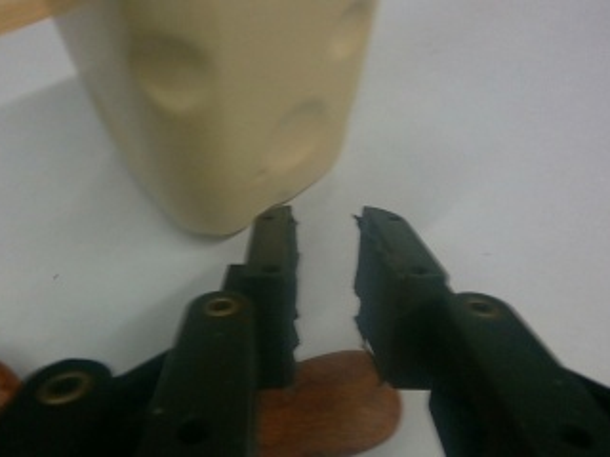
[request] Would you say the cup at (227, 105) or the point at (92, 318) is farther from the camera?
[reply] The point at (92, 318).
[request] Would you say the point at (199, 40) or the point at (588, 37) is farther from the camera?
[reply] The point at (588, 37).
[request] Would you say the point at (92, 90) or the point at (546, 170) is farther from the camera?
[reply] The point at (546, 170).
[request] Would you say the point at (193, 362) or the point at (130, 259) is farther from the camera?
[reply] The point at (130, 259).
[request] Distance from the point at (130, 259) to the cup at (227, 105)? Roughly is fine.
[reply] 0.08 meters.
